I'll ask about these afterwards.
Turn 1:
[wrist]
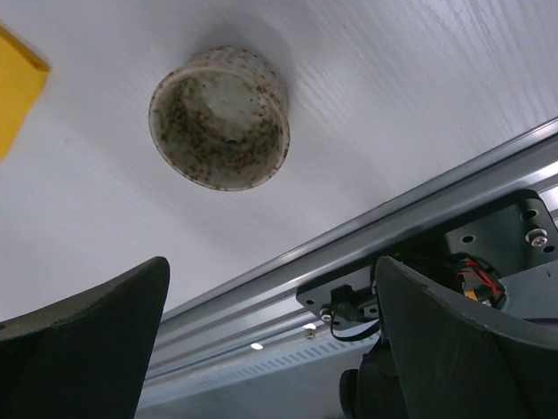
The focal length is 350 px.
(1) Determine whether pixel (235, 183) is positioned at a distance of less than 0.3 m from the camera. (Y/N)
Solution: Y.
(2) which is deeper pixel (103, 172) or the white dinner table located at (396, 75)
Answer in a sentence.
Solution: Between pixel (103, 172) and the white dinner table located at (396, 75), the more distant from the lens is pixel (103, 172).
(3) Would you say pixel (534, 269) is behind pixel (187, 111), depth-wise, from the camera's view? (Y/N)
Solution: Y.
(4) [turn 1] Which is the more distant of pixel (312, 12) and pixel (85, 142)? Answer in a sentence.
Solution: Comparing how far pixel (312, 12) and pixel (85, 142) are from the camera, the farther is pixel (85, 142).
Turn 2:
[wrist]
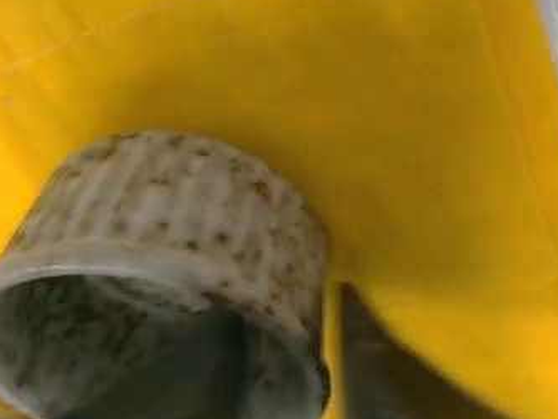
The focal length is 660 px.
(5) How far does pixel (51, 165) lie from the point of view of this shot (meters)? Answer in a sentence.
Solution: The camera sees pixel (51, 165) at a depth of 0.163 m.
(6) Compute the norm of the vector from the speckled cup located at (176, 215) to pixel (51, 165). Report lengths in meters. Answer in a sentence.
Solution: Going straight from the speckled cup located at (176, 215) to pixel (51, 165) covers 0.063 m.
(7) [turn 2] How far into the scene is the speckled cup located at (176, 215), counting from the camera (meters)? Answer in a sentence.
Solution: The speckled cup located at (176, 215) has a depth from the camera of 0.114 m.
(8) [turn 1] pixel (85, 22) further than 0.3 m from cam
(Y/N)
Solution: N.
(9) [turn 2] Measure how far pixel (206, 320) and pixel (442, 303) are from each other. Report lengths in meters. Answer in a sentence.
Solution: As the crow flies, pixel (206, 320) to pixel (442, 303) is 0.055 m.
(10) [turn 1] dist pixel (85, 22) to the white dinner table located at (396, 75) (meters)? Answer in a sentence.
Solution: The vector from pixel (85, 22) to the white dinner table located at (396, 75) has a length of 0.166 m.
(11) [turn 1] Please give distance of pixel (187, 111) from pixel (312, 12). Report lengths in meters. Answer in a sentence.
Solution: In the real scene, pixel (187, 111) and pixel (312, 12) are separated by 0.087 m, point to point.
